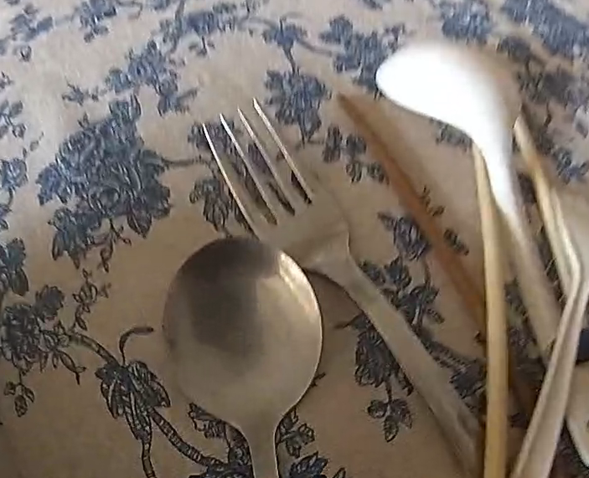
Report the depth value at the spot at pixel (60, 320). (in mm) 149 mm
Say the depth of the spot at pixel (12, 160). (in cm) 18.7 cm
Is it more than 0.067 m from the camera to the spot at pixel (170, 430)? Yes
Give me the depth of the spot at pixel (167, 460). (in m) 0.126 m
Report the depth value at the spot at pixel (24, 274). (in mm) 159 mm
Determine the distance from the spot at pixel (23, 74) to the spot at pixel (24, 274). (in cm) 11.6 cm
